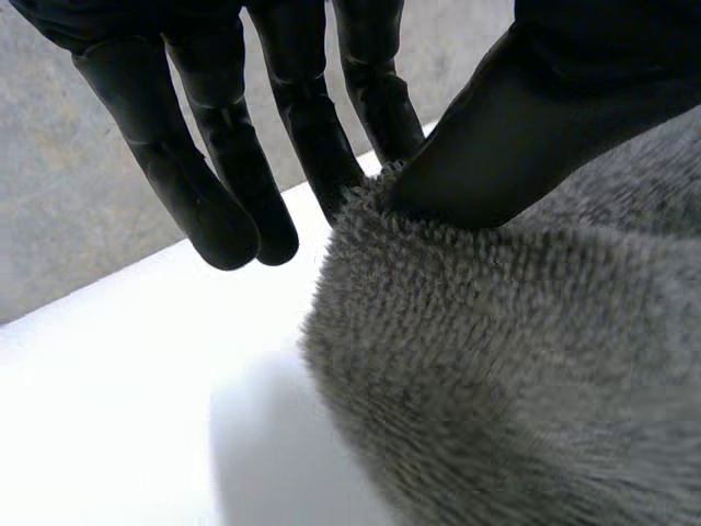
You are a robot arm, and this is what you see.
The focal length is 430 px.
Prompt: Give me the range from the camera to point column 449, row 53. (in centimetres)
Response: approx. 64.1 cm

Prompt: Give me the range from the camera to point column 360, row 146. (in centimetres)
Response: approx. 62.8 cm

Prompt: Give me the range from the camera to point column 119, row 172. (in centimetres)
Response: approx. 51.2 cm

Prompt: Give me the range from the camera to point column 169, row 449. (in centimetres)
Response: approx. 22.0 cm

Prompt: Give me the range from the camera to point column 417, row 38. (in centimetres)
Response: approx. 61.5 cm

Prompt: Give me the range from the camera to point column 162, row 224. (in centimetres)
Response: approx. 54.8 cm

